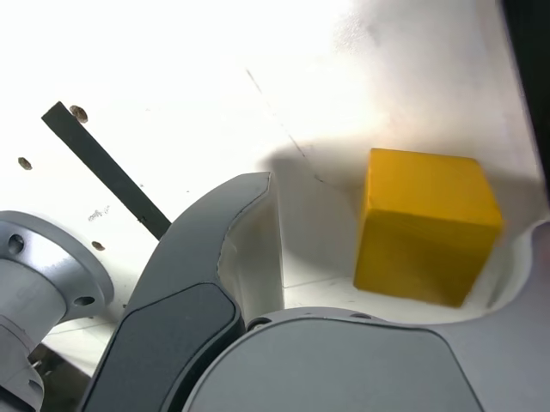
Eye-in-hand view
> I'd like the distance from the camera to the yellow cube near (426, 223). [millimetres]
101 millimetres or so.
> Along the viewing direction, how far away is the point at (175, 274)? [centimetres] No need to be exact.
The camera is 8 centimetres from the point at (175, 274).
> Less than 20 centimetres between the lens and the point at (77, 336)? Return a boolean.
false
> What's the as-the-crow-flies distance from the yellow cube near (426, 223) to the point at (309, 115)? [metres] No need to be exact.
Close to 0.06 metres.
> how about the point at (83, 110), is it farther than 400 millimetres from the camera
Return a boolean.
false
